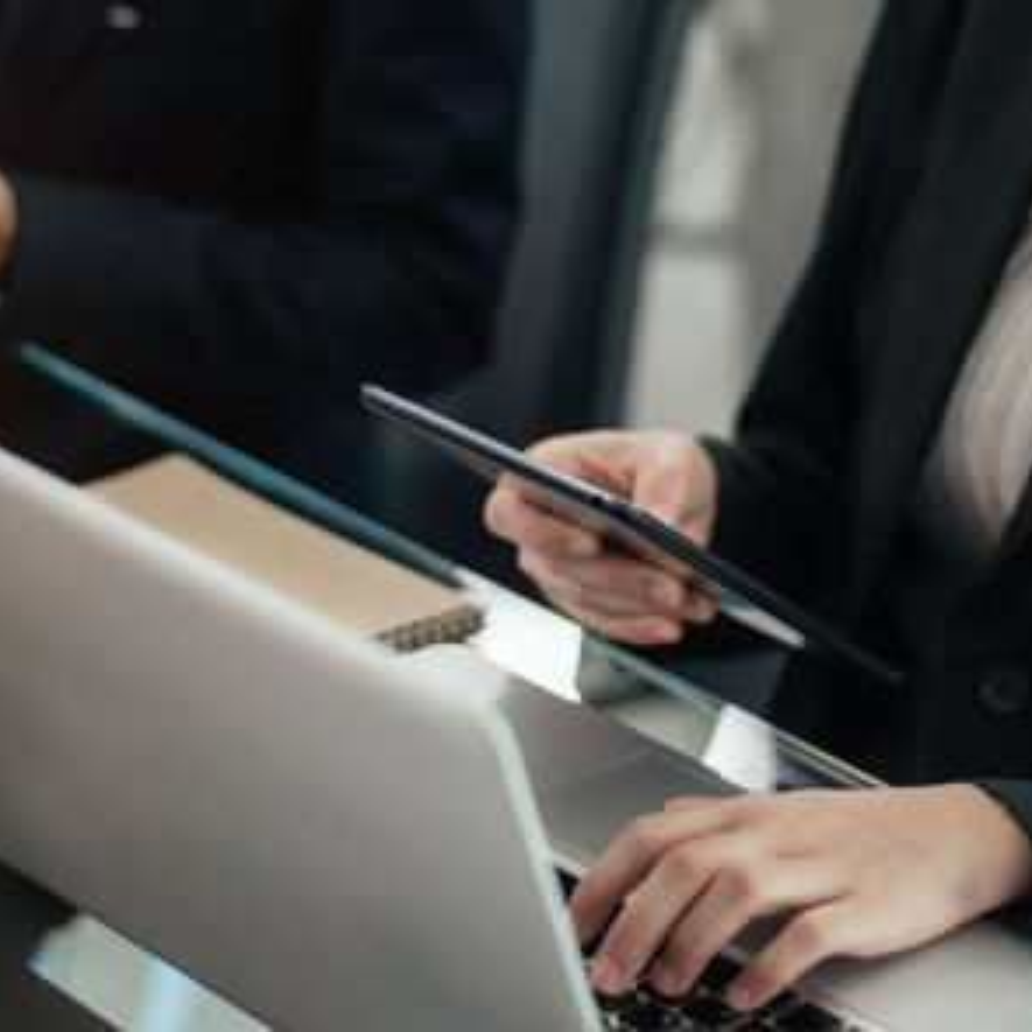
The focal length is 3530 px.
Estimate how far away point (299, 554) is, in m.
1.405
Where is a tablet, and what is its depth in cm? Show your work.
Pixel: (634, 533)
Opposite edges: (362, 393), (900, 680)
Apparent size = √((900 - 362)² + (680 - 393)²) = 610 px
True size ≈ 21.3 cm
Depth = focal length · true size / apparent size = 3530 · 21.3 / 610 = 123.3 cm
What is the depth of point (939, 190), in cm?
147.0
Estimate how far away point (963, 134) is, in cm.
146.4
